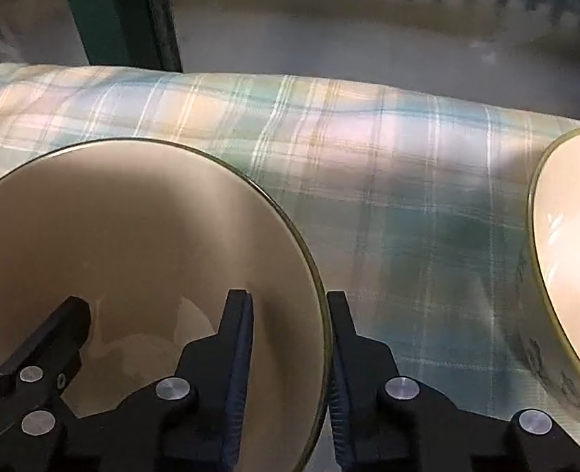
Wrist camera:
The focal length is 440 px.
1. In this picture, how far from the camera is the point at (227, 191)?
119 millimetres
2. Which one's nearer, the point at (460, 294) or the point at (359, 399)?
the point at (359, 399)
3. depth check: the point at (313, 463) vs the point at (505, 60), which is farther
the point at (505, 60)
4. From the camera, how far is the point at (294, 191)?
203 millimetres
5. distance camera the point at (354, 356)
88 millimetres
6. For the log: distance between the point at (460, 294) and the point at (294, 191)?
88 millimetres
